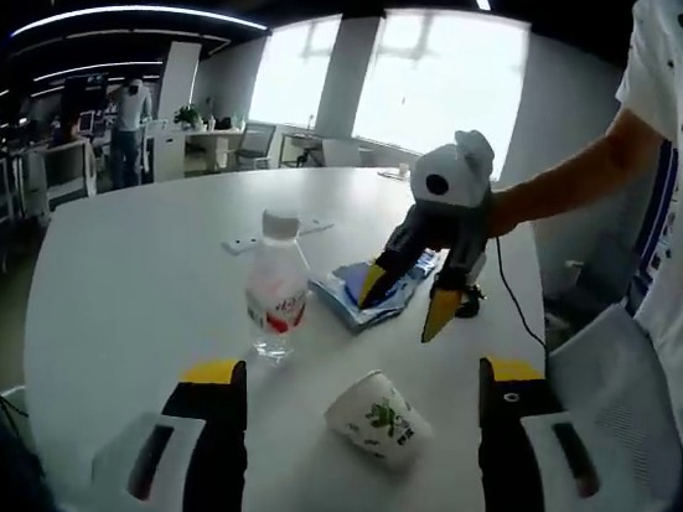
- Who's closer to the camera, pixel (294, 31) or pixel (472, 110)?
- Pixel (472, 110)
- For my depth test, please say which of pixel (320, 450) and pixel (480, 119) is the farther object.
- Pixel (480, 119)
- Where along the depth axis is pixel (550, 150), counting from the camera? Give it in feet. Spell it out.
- Five feet
